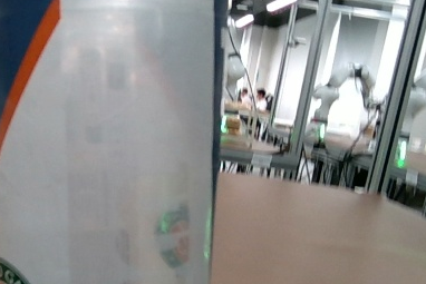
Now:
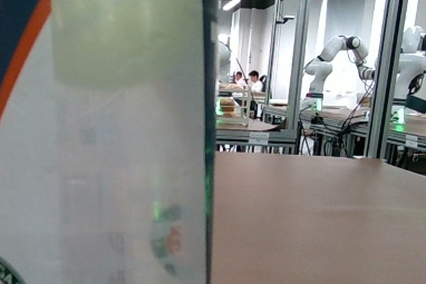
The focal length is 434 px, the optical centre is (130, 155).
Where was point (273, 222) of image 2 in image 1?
[275, 251]
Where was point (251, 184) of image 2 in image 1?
[254, 208]
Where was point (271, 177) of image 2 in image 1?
[273, 203]
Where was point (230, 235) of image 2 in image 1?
[232, 261]
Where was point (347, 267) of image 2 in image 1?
out of view
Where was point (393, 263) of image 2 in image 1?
out of view
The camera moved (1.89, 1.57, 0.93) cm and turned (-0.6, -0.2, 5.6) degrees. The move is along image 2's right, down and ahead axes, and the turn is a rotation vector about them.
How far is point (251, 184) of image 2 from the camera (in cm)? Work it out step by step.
Match in image 1: (254, 208)
Lens distortion: small
Corrected for the turn = (254, 208) rotated by (0.6, 0.2, -5.6) degrees = (260, 191)
Parallax in x = 260 - 251 = 9 px, too small to triangulate
Estimated depth ~ 80.3 cm
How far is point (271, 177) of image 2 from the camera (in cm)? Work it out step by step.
Match in image 1: (273, 203)
Lens distortion: small
Corrected for the turn = (273, 203) rotated by (0.6, 0.2, -5.6) degrees = (278, 184)
Parallax in x = 278 - 271 = 7 px, too small to triangulate
Estimated depth ~ 86.7 cm
